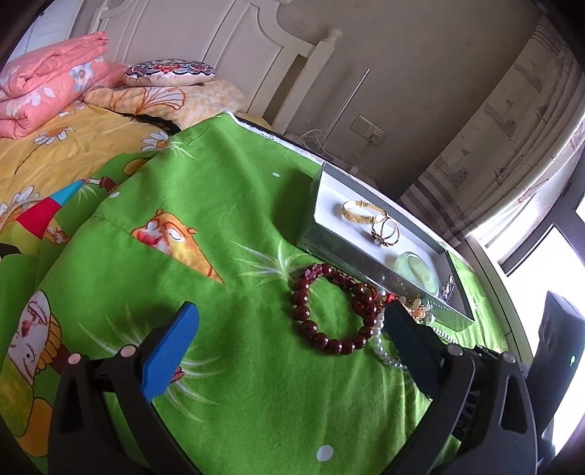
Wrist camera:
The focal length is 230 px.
Who's farther from the camera here, point (x=316, y=253) or point (x=201, y=110)?
Point (x=201, y=110).

what is distance of point (x=395, y=394) to the camera
Approx. 139 millimeters.

Point (x=310, y=88) — depth?
Approx. 848 millimeters.

Does point (x=228, y=103) or point (x=195, y=243) sit farther from the camera?
Point (x=228, y=103).

